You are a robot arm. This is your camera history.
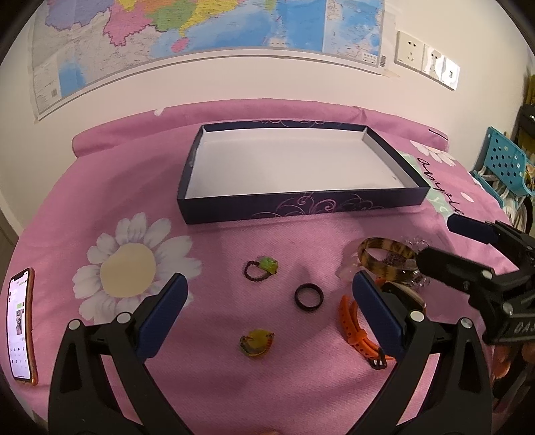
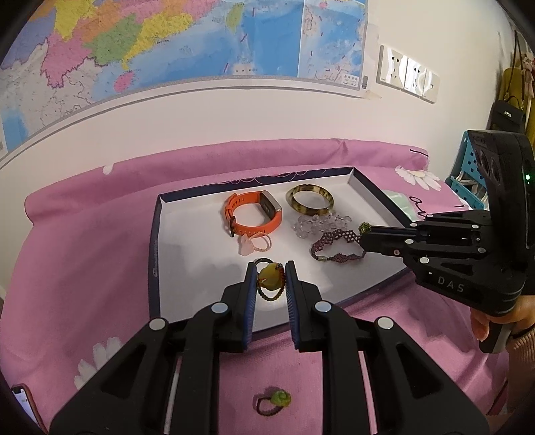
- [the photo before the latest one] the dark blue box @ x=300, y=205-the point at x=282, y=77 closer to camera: the dark blue box @ x=300, y=205
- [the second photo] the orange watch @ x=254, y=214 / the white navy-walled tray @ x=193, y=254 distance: 9 cm
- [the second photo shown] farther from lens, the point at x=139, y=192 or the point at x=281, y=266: the point at x=139, y=192
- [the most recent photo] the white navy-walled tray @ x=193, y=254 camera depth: 20 cm
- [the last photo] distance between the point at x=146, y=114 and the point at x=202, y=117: 9 cm
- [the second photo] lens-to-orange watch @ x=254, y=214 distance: 25 cm
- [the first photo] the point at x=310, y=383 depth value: 10 cm
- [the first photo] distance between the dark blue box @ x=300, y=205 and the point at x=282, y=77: 30 cm
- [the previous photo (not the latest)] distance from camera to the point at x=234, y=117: 37 cm
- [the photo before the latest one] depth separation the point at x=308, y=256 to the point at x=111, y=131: 16 cm
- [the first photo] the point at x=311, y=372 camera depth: 10 cm
